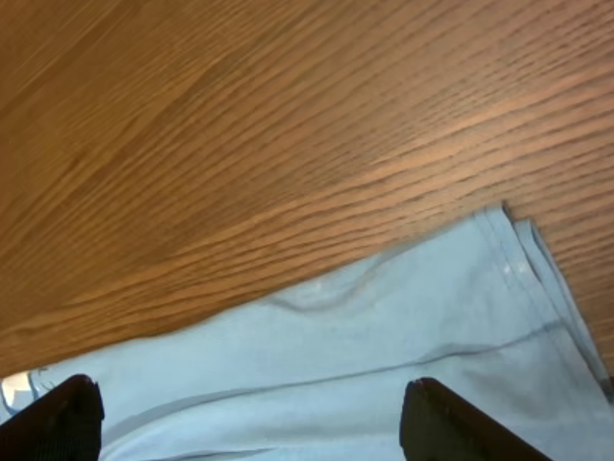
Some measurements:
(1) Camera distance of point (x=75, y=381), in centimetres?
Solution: 8.4 cm
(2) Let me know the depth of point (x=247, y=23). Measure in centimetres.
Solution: 35.5 cm
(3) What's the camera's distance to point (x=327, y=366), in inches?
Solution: 13.3 in
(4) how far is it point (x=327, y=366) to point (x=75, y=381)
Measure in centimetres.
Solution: 26.7 cm
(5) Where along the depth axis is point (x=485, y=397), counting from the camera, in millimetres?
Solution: 296 mm
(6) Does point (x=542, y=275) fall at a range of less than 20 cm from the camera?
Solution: no
